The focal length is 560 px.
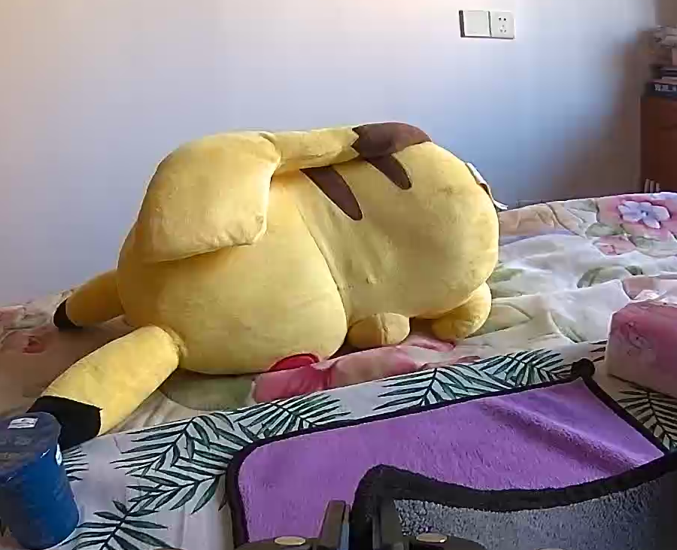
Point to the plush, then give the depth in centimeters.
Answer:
(314, 254), 52.2 centimeters

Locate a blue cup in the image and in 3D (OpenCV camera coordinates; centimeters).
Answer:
[21, 478], at (-18.5, 10.8, 26.9)

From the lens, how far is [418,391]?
0.429 m

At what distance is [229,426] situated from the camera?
1.325ft

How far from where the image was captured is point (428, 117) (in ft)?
5.174

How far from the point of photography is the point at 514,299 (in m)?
0.635

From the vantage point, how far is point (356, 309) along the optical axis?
541mm

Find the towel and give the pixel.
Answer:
(435, 442)

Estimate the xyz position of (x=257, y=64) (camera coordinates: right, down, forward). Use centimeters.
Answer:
(-21.9, -57.9, 144.1)

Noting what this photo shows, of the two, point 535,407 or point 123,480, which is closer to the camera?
point 123,480

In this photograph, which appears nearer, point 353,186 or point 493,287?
point 353,186

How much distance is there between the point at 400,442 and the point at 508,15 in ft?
5.060

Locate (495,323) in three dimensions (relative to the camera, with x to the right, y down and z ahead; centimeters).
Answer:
(17.0, 4.9, 59.1)

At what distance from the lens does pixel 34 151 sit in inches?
53.81

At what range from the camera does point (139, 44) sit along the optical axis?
4.431ft

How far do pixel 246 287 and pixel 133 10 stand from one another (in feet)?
3.949

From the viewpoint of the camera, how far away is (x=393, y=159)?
1.838 feet

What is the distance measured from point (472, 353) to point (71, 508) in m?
0.392

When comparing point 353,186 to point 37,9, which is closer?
point 353,186

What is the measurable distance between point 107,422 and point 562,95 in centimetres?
165.4
